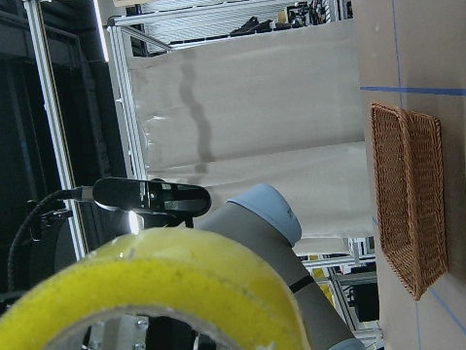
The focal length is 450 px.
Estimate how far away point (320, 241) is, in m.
2.079
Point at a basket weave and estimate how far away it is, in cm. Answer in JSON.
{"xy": [406, 136], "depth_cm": 72.8}
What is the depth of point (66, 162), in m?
1.358
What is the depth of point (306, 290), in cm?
45.6
